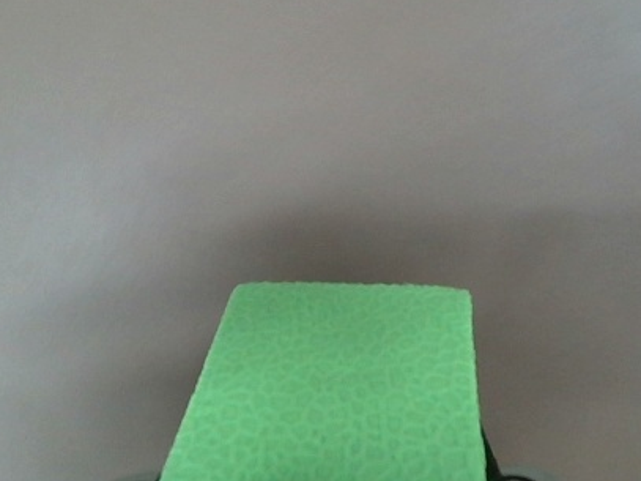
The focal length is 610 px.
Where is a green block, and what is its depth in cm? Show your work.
Pixel: (326, 458)
Edge pixels: (178, 433), (479, 433)
Apparent size = 479 - 178 = 301 px
Actual size: about 5.6 cm
Depth = focal length * actual size / apparent size = 610 * 5.6 / 301 = 11.3 cm
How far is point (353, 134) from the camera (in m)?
0.274
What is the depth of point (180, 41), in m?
0.287
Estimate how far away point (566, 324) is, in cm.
26.4
